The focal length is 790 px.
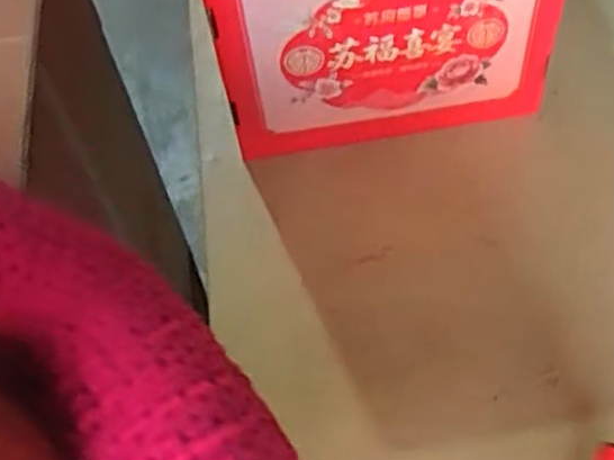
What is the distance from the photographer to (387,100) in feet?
2.609

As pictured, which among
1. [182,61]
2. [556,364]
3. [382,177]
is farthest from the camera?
[182,61]

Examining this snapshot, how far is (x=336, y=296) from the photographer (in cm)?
75.3

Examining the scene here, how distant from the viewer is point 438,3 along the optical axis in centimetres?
69.8

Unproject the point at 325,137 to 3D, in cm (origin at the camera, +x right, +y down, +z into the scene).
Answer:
(2.0, -9.6, 82.2)

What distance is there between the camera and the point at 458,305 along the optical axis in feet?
2.392

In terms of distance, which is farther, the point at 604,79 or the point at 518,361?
the point at 604,79

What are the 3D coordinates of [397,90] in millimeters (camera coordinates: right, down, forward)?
(91, -141, 786)

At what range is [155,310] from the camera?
1.202 ft

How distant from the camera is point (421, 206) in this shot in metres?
0.780

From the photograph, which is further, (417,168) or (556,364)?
(417,168)

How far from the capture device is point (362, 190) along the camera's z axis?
0.799 metres

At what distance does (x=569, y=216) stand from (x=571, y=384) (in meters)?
0.171

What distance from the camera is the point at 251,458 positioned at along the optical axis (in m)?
0.322

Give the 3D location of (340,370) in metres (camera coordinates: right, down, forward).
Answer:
(0.031, 0.126, 0.726)

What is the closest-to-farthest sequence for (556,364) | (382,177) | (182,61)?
(556,364)
(382,177)
(182,61)

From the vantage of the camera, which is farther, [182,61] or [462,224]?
[182,61]

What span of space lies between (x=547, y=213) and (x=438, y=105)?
159 millimetres

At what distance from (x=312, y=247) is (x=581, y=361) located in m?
0.275

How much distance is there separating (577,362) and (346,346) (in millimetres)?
210

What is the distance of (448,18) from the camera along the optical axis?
0.713 meters

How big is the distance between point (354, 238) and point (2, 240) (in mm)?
475

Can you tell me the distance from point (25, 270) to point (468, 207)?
20.30 inches
